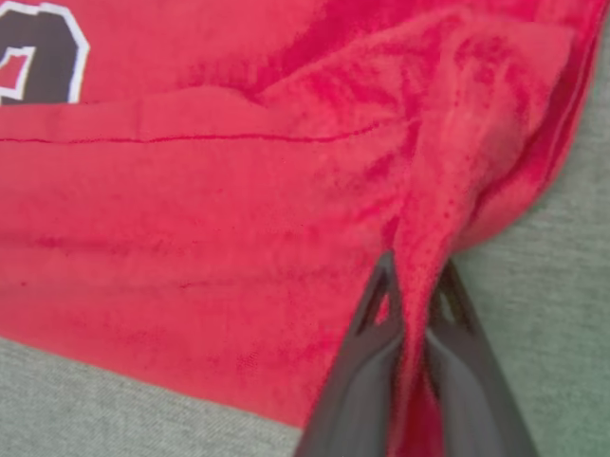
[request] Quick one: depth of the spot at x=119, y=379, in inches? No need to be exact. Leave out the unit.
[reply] 6
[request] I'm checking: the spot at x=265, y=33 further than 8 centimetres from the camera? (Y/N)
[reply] Y
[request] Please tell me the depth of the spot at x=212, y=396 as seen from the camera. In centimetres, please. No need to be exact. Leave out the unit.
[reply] 13
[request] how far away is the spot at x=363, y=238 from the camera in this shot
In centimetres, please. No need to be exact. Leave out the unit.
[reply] 11
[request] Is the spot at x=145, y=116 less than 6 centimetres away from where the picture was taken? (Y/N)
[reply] N
